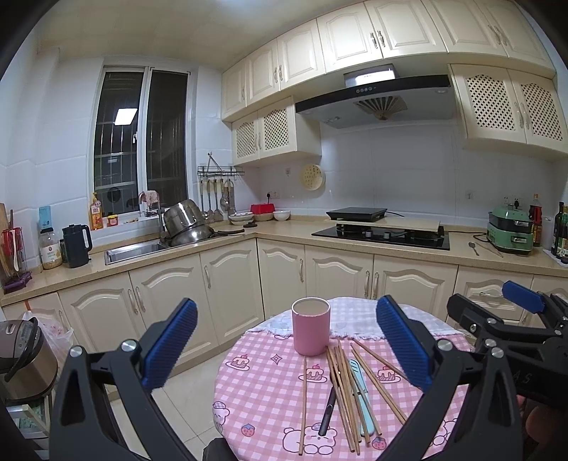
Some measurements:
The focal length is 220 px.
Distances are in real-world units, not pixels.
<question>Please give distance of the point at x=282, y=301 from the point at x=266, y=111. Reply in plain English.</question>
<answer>The estimated distance from the point at x=266, y=111 to the point at x=282, y=301 is 4.7 ft.</answer>
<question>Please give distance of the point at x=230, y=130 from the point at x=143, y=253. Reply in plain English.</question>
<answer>The estimated distance from the point at x=143, y=253 to the point at x=230, y=130 is 4.4 ft.</answer>
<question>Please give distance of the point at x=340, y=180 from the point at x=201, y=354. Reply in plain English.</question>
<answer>The estimated distance from the point at x=201, y=354 to the point at x=340, y=180 is 5.2 ft.</answer>
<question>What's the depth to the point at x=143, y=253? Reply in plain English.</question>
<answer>Along the camera's viewing axis, the point at x=143, y=253 is 3.7 ft out.</answer>
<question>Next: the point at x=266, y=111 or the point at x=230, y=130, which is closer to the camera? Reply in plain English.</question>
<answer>Between the point at x=266, y=111 and the point at x=230, y=130, the one more in the foreground is the point at x=266, y=111.</answer>
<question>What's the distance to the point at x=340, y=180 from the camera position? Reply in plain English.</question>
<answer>The depth of the point at x=340, y=180 is 5.2 ft.</answer>
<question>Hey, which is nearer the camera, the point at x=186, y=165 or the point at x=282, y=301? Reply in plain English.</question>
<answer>Comparing the point at x=186, y=165 and the point at x=282, y=301, the smaller distance from the camera belongs to the point at x=282, y=301.</answer>
